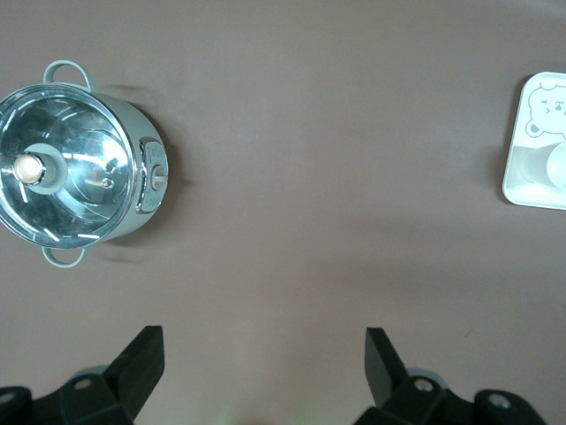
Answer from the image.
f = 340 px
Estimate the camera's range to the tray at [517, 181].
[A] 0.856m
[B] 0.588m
[B]
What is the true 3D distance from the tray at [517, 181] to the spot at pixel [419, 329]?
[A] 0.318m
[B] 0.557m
[A]
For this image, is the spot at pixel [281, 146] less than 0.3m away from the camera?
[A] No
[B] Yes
[A]
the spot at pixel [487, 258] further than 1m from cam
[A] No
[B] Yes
[A]
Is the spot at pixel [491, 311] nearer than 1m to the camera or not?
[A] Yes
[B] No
[A]
